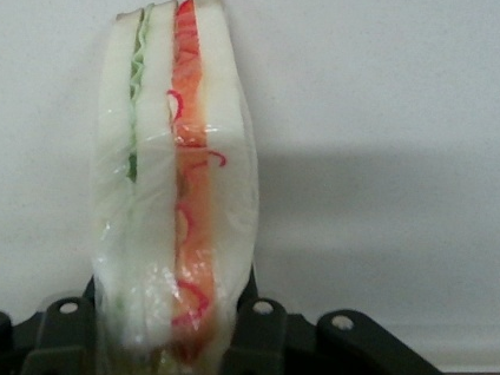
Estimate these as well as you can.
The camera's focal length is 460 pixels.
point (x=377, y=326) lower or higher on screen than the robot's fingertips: lower
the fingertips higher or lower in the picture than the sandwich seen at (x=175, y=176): lower
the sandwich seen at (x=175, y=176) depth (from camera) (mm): 129
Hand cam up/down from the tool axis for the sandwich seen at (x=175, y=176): up
